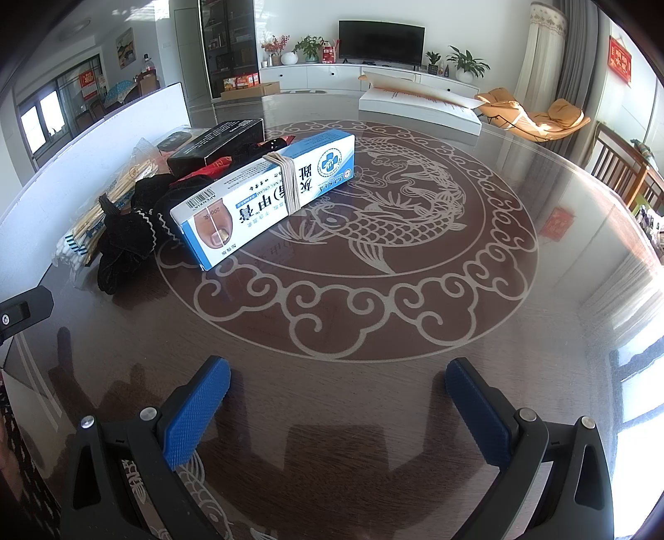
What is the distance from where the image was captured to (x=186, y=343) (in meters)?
0.12

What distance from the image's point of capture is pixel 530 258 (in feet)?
0.52

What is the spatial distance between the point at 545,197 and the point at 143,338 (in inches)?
16.09

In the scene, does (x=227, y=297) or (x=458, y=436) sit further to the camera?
(x=227, y=297)

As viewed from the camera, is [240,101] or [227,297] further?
[240,101]

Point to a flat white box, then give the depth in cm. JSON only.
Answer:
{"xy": [419, 106], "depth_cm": 31.7}

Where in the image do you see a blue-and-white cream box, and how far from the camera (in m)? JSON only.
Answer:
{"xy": [265, 195], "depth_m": 0.149}

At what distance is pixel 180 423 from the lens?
0.06 meters

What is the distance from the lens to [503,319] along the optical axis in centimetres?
12.8

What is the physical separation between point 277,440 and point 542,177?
425mm

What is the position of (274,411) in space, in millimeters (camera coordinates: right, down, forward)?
(-28, 56, 102)

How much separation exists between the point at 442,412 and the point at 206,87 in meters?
4.49

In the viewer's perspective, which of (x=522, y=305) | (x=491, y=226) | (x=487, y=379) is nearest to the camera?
(x=487, y=379)

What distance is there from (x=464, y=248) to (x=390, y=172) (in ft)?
0.34

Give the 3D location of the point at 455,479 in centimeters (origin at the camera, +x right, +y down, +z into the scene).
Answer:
(5.3, 8.7, 8.0)

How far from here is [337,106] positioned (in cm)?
36.7

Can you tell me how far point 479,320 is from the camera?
129 millimetres

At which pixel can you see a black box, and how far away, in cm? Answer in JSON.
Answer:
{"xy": [219, 141], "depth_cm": 19.9}

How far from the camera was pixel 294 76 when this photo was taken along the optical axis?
2116 mm

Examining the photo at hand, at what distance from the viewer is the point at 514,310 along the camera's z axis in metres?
0.13
